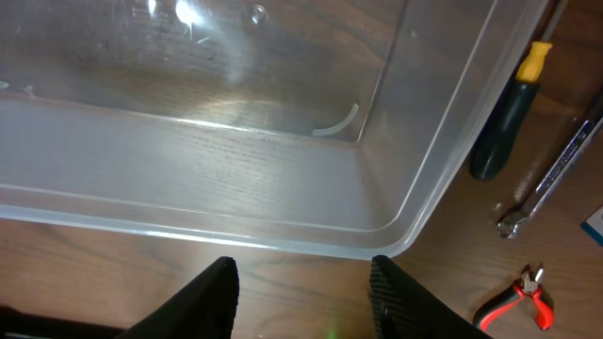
Operator: Sideways, where's the black-handled screwdriver compared to the fingertips?
Robot: 13.8cm right
Operator: Approach-axis distance from fingertips to the black-handled screwdriver, please.
Robot: 13.2cm
